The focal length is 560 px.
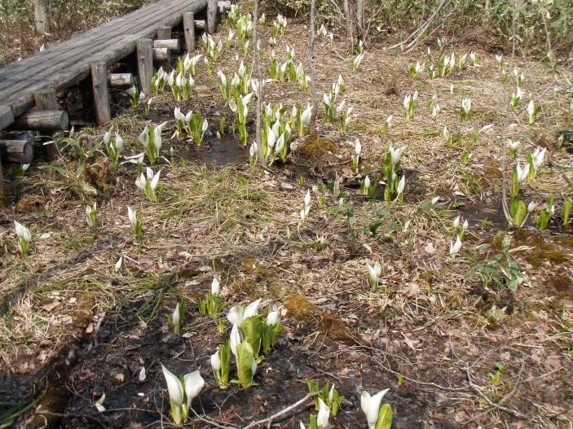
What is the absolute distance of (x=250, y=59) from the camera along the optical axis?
6.63m

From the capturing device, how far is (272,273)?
296 cm

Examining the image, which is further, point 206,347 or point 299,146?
point 299,146

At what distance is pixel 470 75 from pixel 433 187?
319 centimetres

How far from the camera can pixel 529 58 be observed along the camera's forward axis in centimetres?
726

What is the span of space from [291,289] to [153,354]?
758mm

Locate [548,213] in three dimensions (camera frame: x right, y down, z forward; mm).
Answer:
(1493, -5, 3200)

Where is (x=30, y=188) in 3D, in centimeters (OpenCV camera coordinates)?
(-162, -16, 355)

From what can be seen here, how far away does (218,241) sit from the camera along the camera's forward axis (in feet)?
10.5

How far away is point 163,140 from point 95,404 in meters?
2.66

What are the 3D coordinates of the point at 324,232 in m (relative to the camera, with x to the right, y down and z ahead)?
(0.22, 0.10, 3.27)

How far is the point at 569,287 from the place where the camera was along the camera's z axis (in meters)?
2.84

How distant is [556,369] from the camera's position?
2.35 metres

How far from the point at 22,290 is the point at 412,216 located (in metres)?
2.17

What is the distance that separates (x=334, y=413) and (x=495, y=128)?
143 inches

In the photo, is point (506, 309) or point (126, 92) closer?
point (506, 309)

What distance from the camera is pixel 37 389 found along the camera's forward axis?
7.14 feet

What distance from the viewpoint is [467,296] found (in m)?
2.79

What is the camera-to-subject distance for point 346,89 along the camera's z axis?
5805mm

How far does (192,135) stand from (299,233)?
153 centimetres

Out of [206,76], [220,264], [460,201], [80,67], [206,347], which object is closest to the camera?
[206,347]

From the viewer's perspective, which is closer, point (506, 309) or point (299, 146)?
point (506, 309)

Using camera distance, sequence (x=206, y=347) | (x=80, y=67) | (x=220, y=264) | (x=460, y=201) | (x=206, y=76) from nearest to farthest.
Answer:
1. (x=206, y=347)
2. (x=220, y=264)
3. (x=460, y=201)
4. (x=80, y=67)
5. (x=206, y=76)
